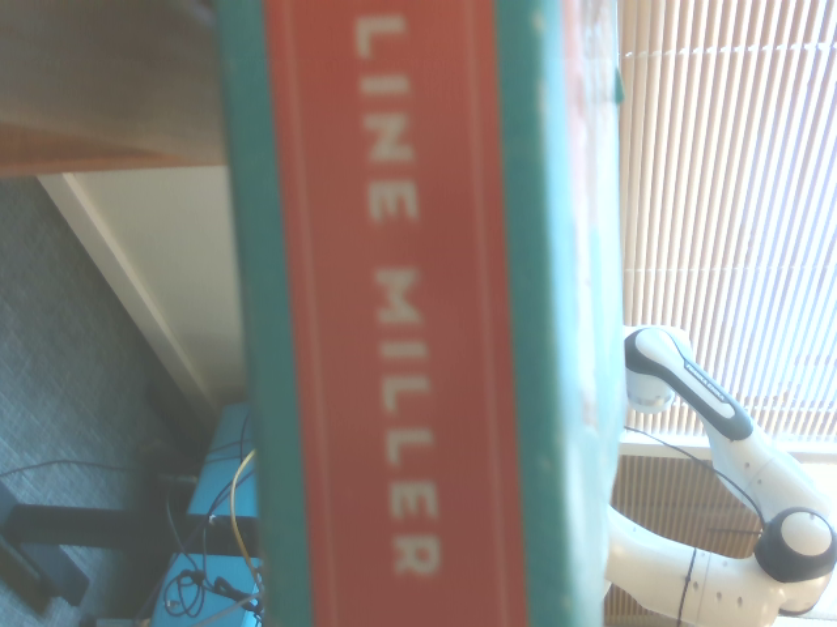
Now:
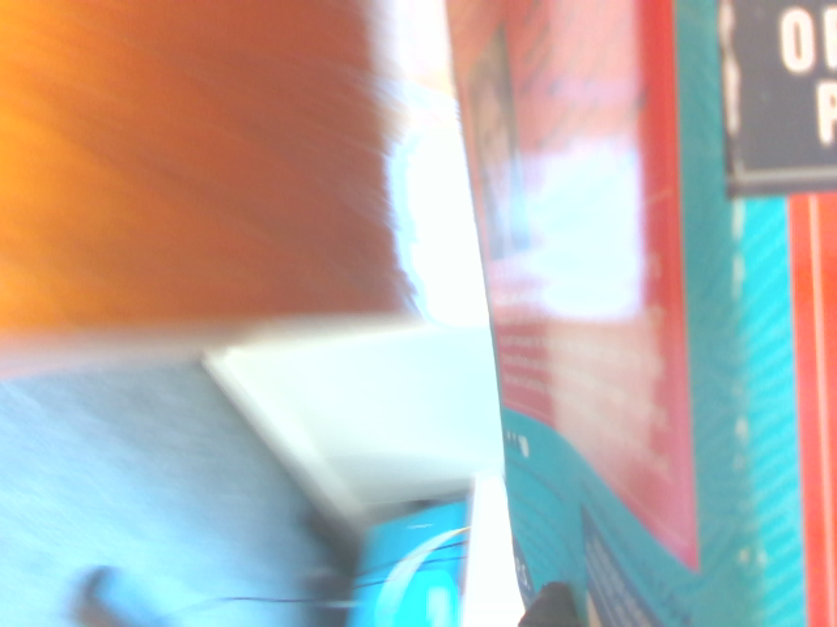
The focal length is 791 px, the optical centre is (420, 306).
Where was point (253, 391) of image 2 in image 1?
[112, 254]
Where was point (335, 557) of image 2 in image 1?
[181, 432]
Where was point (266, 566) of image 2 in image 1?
[107, 434]
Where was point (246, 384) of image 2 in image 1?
[105, 246]
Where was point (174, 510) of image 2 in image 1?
[14, 366]
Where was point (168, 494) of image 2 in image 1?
[8, 349]
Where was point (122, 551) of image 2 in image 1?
out of view
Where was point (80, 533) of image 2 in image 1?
out of view
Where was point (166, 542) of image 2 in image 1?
[3, 398]
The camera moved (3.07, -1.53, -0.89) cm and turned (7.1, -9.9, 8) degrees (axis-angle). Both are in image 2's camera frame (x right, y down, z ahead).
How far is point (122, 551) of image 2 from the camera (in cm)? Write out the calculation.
Same point in image 1: out of view, so can't triangulate
Depth ≈ 146.2 cm
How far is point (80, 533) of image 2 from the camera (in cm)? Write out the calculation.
Same point in image 1: out of view, so can't triangulate
Depth ≈ 138.5 cm
